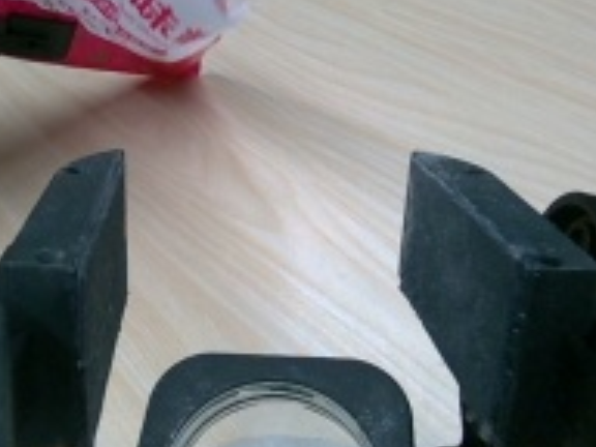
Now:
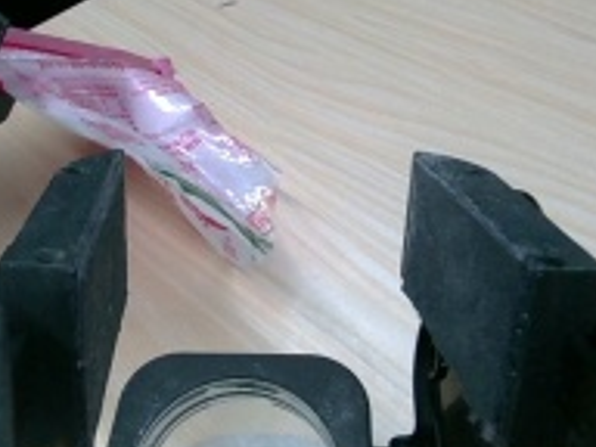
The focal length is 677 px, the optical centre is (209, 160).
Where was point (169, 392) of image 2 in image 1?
[200, 394]
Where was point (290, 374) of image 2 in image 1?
[327, 378]
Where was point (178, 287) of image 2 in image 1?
[200, 281]
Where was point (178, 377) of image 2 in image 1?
[210, 378]
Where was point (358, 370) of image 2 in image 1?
[394, 375]
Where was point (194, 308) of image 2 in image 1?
[216, 304]
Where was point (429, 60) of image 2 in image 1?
[459, 55]
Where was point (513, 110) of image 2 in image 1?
[546, 108]
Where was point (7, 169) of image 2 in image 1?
[26, 157]
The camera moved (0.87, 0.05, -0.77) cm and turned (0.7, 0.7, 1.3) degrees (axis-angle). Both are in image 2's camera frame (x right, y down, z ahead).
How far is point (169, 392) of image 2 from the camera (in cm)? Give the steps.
Same point in image 1: (200, 394)
Lens distortion: small
With the camera's turn undone = (200, 394) rotated by (-0.7, -0.7, -1.3) degrees = (197, 404)
Parallax in x = 197 - 169 = 28 px
Pixels from centre = 197 - 209 = -12 px
Depth = (focal length * move right - pixels from centre * move ahead) / parallax = (677 * 0.87 - (-12) * (-0.77)) / 28 = (588.99 - 9.24) / 28 = 579.75 / 28 = 20.7 cm
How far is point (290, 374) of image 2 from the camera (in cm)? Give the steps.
Same point in image 1: (327, 378)
Lens distortion: small
With the camera's turn undone = (327, 378) rotated by (-0.7, -0.7, -1.3) degrees = (324, 384)
Parallax in x = 324 - 290 = 34 px
Pixels from centre = 324 - 209 = 115 px
Depth = (focal length * move right - pixels from centre * move ahead) / parallax = (677 * 0.87 - 115 * (-0.77)) / 34 = (588.99 - (-88.55)) / 34 = 677.54 / 34 = 19.9 cm
